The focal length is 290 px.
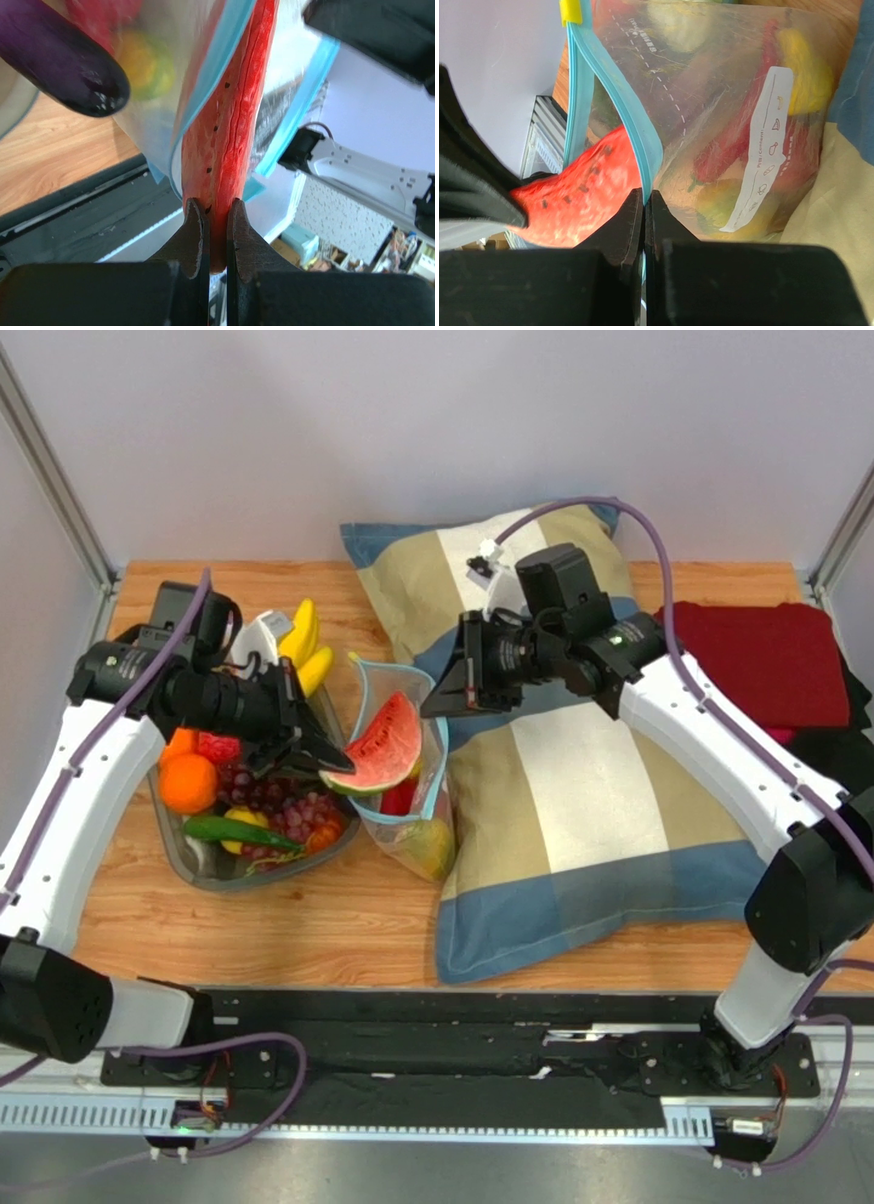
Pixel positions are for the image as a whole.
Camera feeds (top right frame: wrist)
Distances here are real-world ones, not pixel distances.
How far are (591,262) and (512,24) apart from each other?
703mm

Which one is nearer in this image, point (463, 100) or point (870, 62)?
point (870, 62)

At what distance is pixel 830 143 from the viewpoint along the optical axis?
9.49 inches

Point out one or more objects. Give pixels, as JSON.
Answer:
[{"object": "zip-top bag", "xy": [711, 81]}, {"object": "zipper", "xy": [626, 122]}]

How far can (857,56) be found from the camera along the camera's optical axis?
0.237 m

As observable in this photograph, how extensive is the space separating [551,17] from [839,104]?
61.6 centimetres

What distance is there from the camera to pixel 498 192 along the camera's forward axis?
0.619 feet

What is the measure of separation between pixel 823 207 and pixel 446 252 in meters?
0.244

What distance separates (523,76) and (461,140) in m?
0.566

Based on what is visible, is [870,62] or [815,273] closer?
[815,273]

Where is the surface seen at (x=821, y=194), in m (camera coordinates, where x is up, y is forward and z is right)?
(-0.024, 0.232, 0.129)

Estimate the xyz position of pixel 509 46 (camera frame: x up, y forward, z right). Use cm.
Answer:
(25.5, 62.0, -32.2)

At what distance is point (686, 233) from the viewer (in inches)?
3.54

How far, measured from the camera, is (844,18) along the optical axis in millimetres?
285

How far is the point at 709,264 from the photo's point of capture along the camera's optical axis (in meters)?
0.033

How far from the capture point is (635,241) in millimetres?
87

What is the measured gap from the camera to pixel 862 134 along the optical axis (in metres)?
0.194

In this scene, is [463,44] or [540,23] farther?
[540,23]
